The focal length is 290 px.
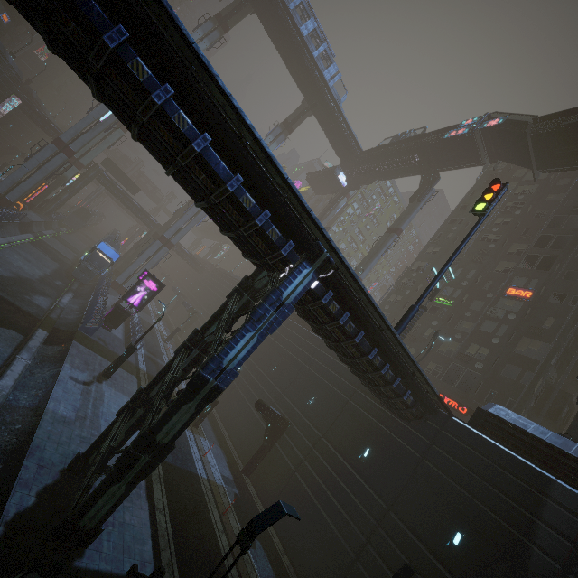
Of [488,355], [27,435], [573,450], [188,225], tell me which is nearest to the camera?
[27,435]

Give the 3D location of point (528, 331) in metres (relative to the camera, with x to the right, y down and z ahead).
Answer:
(22.45, 4.02, 27.06)

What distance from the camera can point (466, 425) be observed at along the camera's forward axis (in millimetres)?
15516

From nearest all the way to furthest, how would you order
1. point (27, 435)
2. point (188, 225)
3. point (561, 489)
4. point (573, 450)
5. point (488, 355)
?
point (27, 435)
point (561, 489)
point (573, 450)
point (488, 355)
point (188, 225)

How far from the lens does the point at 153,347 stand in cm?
3152

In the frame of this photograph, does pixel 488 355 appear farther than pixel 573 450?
Yes

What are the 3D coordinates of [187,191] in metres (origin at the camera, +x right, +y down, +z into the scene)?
(-3.46, -3.34, 9.84)

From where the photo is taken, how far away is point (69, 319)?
23359 mm

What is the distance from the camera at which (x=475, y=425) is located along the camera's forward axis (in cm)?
1570

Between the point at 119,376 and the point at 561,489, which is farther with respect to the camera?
the point at 119,376

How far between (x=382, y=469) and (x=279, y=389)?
1145 cm

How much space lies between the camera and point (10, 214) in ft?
93.3

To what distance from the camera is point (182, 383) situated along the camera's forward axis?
28.5 m

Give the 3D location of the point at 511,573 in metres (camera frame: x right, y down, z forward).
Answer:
(8.85, 11.29, 11.48)

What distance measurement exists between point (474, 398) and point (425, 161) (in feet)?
102

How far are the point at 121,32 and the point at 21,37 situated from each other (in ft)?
249

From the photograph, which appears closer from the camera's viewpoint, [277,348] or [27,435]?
[27,435]

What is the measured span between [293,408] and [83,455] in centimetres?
1537

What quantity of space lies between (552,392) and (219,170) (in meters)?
33.3

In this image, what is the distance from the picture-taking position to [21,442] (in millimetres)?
10531

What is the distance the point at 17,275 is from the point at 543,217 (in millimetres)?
54967

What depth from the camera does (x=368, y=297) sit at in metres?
11.6

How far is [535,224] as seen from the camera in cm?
3481
